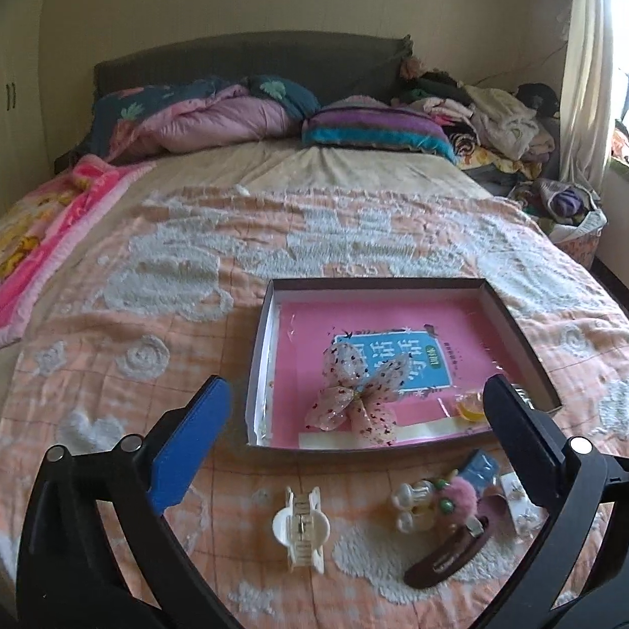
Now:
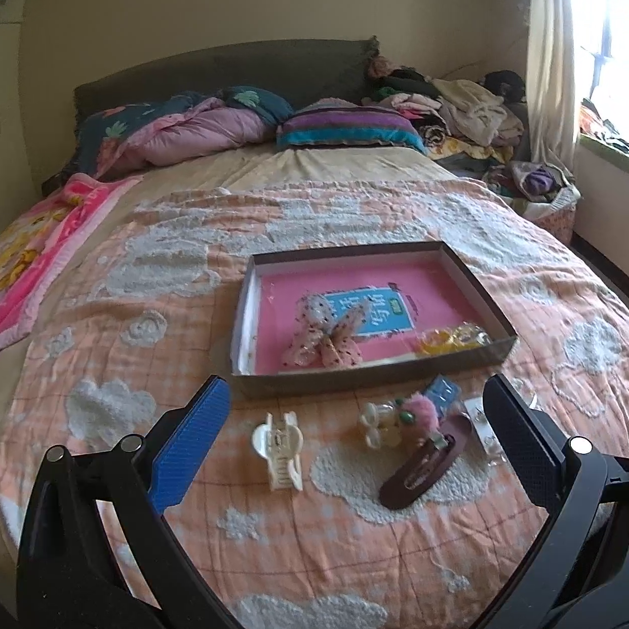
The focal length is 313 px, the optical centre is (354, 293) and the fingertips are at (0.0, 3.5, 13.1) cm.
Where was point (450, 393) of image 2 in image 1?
[489, 470]
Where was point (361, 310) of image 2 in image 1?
[399, 368]
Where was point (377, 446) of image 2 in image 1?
[408, 531]
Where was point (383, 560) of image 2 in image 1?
out of view
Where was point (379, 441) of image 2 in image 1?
[412, 525]
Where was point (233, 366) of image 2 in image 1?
[247, 423]
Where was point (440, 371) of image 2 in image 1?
[479, 442]
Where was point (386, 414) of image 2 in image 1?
[422, 498]
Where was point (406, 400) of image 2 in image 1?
[446, 484]
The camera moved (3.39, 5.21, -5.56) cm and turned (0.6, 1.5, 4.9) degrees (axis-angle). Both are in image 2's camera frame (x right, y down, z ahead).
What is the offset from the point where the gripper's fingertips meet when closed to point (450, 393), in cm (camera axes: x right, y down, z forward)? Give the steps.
Same point in image 1: (489, 470)
Lens distortion: too large to triangulate
Depth by eye ≈ 28.5 cm
Right of the camera ≈ 9.4 cm
Down from the camera ≈ 9.8 cm
Offset = (right, down, depth) − fingertips = (9.4, 9.8, 28.5) − (0.0, 3.5, 13.1) = (9.4, 6.3, 15.4) cm
If I closed now, would that point be between the fingertips? no
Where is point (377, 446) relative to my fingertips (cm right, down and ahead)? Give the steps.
Same point in image 1: (408, 531)
Lens distortion: too large to triangulate
Depth by eye ≈ 24.2 cm
Right of the camera ≈ 1.9 cm
Down from the camera ≈ 13.0 cm
Offset = (right, down, depth) − fingertips = (1.9, 13.0, 24.2) − (0.0, 3.5, 13.1) = (1.9, 9.5, 11.1) cm
If I closed now, would that point be between the fingertips? no
